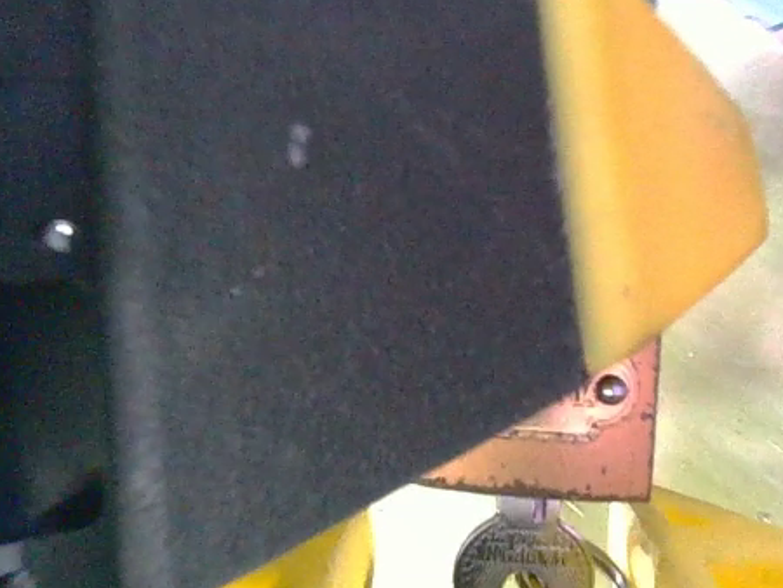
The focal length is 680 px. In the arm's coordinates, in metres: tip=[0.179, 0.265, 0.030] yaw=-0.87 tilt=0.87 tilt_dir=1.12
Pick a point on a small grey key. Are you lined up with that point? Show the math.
Small grey key: pixel (515, 576)
Going straight down, the gripper lands at: (490, 520)
Error right in the picture ~ 0.008 m
Error up in the picture ~ -0.006 m
Picture right, in the arm's axes = (cos(yaw), sin(yaw)) = (cos(-0.87), sin(-0.87)) = (0.645, -0.764)
Picture up, in the arm's axes = (-sin(yaw), cos(yaw)) = (0.764, 0.645)
Move = error right * picture right + error up * picture up = 0.008 * (0.645, -0.764) + (-0.006) * (0.764, 0.645) = (0.001, -0.010) m
New position = tip + move = (0.179, 0.265) + (0.001, -0.010) = (0.180, 0.255) m
Length of the move = sqrt(0.001**2 + (-0.010)**2) = 0.010 m
Lined up (within 0.02 m)? 0.010 < 0.02, so yes
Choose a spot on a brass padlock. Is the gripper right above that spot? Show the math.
Brass padlock: pixel (602, 420)
Going straight down, the gripper lands at: (490, 520)
Error right in the picture ~ 0.022 m
Error up in the picture ~ 0.010 m
Picture right, in the arm's axes = (cos(yaw), sin(yaw)) = (cos(-0.87), sin(-0.87)) = (0.645, -0.764)
Picture up, in the arm's axes = (-sin(yaw), cos(yaw)) = (0.764, 0.645)
Move = error right * picture right + error up * picture up = 0.022 * (0.645, -0.764) + 0.010 * (0.764, 0.645) = (0.022, -0.010) m
New position = tip + move = (0.179, 0.265) + (0.022, -0.010) = (0.201, 0.255) m
Length of the move = sqrt(0.022**2 + (-0.010)**2) = 0.024 m
Lined up (within 0.02 m)? 0.024 >= 0.02, so no
